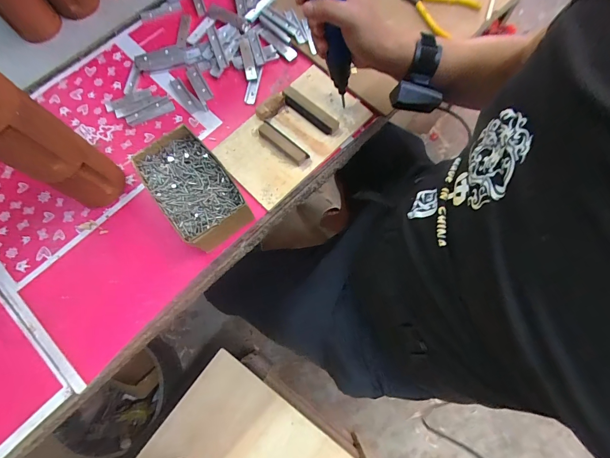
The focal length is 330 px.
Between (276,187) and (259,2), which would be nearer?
(276,187)

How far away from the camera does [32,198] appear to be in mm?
512

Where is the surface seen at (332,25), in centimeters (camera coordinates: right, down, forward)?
(3.4, -24.8, 39.6)

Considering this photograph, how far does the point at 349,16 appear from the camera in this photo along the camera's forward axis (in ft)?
1.276

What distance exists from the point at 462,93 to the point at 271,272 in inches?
17.32

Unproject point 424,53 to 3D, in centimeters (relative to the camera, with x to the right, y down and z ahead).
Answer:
(15.7, -22.9, 42.6)

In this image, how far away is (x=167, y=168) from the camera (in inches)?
19.35

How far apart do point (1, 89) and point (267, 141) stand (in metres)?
0.313

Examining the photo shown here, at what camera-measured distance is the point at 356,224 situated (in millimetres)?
577

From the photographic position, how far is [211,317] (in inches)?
43.04

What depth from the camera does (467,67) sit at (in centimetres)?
44.8

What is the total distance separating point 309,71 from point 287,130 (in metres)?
0.119

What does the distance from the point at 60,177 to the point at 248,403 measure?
52.6cm

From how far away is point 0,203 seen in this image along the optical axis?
50.7 cm

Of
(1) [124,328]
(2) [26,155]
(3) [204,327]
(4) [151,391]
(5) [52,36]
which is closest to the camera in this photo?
(2) [26,155]

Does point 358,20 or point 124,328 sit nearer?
point 358,20

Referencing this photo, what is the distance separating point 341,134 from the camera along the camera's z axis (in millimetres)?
530

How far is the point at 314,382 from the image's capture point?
1.045 metres

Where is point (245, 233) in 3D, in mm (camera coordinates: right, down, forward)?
(-91, 7, 498)

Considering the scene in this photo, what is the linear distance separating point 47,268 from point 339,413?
0.888 metres

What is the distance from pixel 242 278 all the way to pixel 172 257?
0.170m

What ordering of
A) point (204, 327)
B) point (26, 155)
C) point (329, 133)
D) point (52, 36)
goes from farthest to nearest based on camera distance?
1. point (204, 327)
2. point (52, 36)
3. point (329, 133)
4. point (26, 155)
